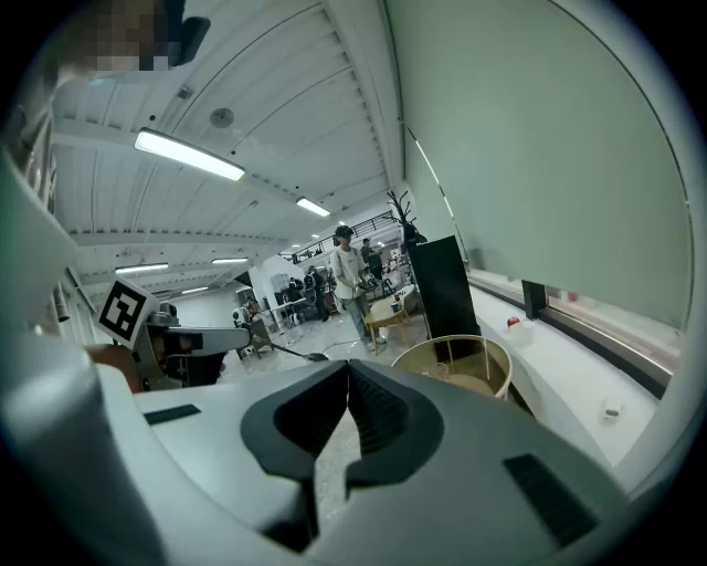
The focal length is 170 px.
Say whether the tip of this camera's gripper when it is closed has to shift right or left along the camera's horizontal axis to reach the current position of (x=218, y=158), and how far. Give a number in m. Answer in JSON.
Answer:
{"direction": "left", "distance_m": 1.310}

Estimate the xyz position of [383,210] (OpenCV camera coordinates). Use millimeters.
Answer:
(1056, -2504, 5609)

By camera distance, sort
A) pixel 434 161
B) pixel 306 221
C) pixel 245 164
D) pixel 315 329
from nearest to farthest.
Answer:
pixel 434 161, pixel 245 164, pixel 315 329, pixel 306 221

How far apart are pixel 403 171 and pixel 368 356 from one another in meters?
3.25

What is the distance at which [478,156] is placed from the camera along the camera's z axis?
0.70m

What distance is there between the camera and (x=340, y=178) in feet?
9.75

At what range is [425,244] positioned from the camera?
122.5 cm

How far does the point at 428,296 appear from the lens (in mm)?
1273

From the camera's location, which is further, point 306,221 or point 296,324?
point 296,324

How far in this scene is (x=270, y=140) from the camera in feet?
5.06

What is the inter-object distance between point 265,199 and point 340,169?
1486 millimetres

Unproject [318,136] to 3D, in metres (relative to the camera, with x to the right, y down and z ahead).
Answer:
(-0.464, -1.905, 1.773)

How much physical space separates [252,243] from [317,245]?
1843 millimetres

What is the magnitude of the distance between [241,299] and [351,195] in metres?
4.56

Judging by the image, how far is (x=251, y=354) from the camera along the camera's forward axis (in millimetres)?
3457

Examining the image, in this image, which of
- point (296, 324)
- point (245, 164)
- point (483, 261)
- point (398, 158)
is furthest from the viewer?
point (296, 324)

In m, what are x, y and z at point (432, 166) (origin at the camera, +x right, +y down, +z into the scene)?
(0.809, -1.187, 1.436)

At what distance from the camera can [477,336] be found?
81.2 cm

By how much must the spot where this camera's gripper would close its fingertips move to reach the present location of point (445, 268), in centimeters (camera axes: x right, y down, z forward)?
(72.3, -15.7, 110.3)

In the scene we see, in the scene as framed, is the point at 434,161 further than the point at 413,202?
No

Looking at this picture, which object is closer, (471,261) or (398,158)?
(471,261)

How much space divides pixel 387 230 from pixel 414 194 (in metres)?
2.87

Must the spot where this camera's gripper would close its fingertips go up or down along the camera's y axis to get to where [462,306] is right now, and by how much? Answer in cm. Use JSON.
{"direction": "down", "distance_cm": 15.4}

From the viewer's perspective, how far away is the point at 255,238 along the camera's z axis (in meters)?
4.11

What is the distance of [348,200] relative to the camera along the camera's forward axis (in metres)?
4.07

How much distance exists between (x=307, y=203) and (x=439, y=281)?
2.65 metres

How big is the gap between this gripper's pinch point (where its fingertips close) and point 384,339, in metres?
2.25
